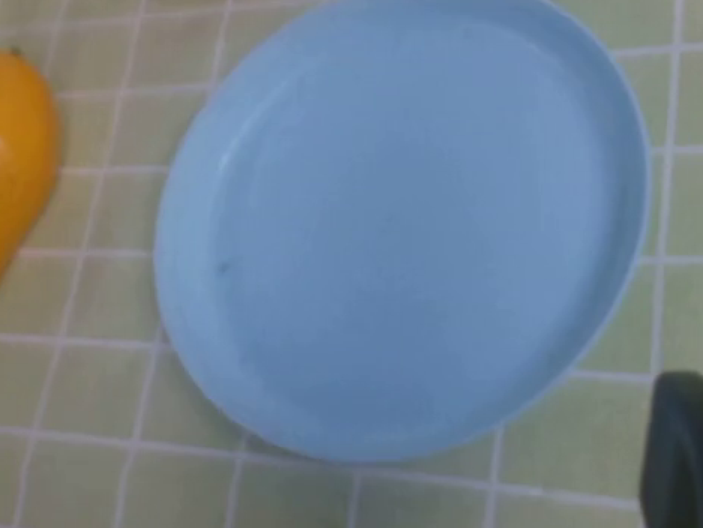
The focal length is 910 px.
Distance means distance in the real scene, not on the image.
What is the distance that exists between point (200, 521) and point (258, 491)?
1.01 inches

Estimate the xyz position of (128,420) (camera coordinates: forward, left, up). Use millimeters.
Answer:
(367, 89, -63)

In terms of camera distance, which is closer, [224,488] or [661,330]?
[661,330]

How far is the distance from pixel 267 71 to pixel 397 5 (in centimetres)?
6.2

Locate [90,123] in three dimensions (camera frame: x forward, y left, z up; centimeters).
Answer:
(43.1, 12.2, 6.5)

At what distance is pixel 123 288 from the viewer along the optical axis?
0.39 metres

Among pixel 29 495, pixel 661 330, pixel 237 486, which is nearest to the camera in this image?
pixel 661 330

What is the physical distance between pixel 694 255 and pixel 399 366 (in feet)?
0.36

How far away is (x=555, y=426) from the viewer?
0.30 meters

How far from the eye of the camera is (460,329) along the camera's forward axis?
1.068 ft

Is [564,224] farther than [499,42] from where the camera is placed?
No

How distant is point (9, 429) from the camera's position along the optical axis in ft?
1.27

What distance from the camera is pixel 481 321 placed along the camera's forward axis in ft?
1.06

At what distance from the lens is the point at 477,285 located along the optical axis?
1.078 ft

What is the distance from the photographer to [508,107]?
1.137ft

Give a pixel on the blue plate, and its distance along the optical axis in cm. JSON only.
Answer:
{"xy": [408, 216], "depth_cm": 34.9}

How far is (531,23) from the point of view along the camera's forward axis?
344 millimetres

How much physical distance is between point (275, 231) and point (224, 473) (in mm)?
96
